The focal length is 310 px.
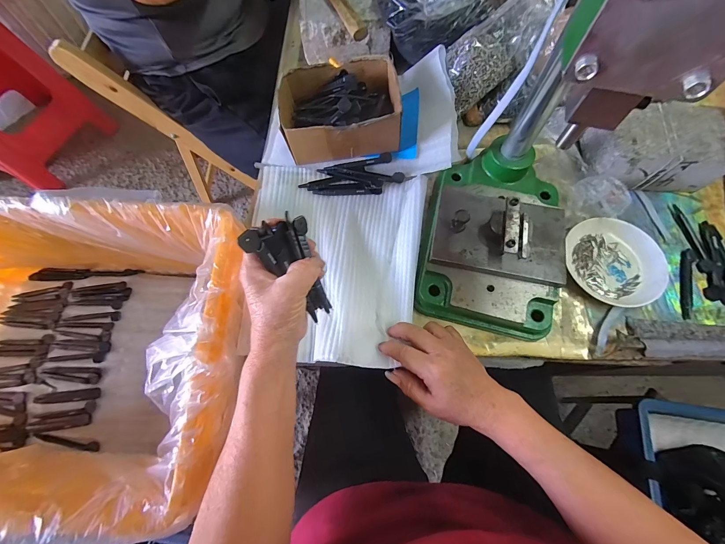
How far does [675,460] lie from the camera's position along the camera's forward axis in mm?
455

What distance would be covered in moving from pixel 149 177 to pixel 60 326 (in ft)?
2.370

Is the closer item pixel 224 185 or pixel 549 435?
pixel 549 435

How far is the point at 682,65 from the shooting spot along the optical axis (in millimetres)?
162

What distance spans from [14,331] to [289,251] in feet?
1.916

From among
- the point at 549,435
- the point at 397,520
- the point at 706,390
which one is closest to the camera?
the point at 549,435

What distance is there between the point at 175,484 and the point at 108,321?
37.0cm

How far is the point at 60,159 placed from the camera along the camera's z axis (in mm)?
1062

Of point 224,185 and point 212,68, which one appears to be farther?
point 224,185

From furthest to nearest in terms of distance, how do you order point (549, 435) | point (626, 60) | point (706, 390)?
point (706, 390)
point (549, 435)
point (626, 60)

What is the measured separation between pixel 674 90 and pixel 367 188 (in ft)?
1.050

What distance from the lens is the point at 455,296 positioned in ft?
1.163

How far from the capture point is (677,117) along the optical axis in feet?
1.329

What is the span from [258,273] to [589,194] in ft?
1.387

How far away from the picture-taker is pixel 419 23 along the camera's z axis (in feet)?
1.464

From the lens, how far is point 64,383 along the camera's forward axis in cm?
50.1

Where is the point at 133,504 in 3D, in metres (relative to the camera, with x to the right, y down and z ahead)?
(-0.213, 0.216, 0.292)

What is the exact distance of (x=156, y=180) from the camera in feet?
3.524

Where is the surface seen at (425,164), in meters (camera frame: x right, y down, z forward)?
(0.088, -0.152, 0.442)

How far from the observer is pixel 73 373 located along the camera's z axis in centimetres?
50.2

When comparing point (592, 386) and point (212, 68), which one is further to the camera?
point (592, 386)

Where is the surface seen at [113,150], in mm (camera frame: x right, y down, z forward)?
(-873, -426, 1102)

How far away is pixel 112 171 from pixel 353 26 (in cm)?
105.6
